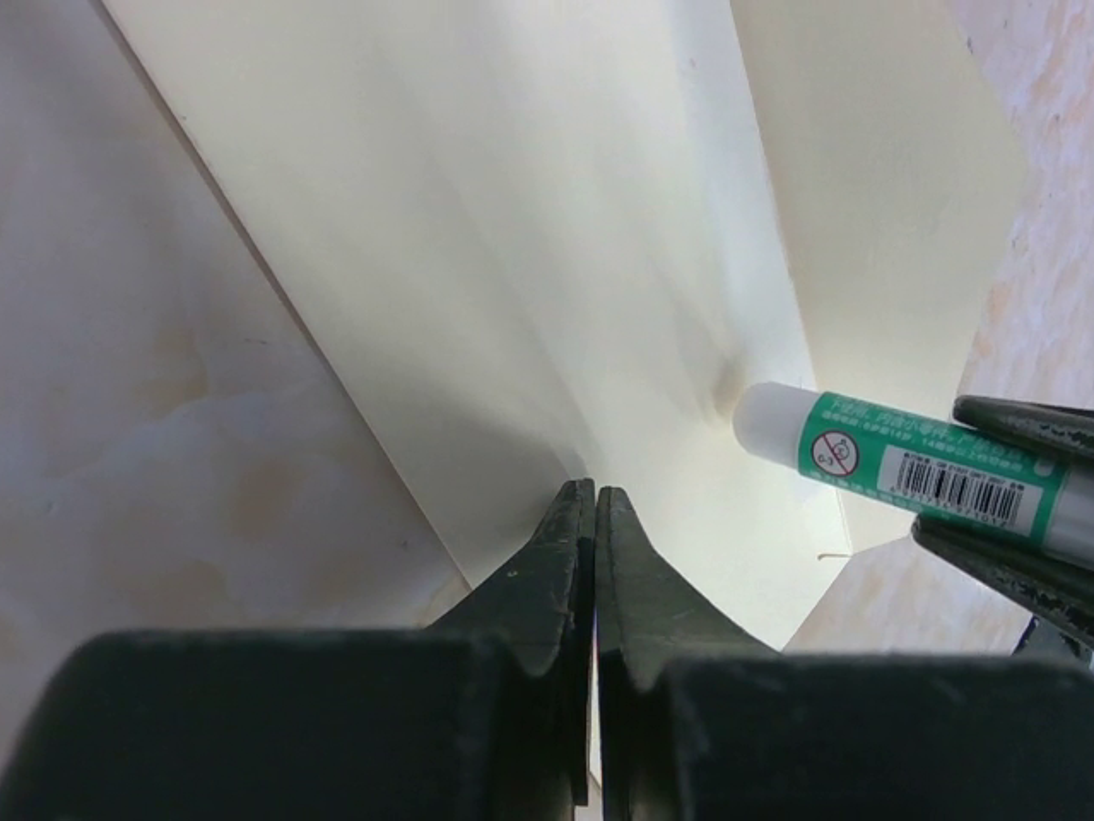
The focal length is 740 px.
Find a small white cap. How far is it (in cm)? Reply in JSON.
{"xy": [773, 409], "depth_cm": 16.2}
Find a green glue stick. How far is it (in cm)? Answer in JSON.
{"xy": [918, 462], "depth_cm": 14.0}
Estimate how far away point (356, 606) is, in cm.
12.6
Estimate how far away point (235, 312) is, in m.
0.104
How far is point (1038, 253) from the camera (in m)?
0.295
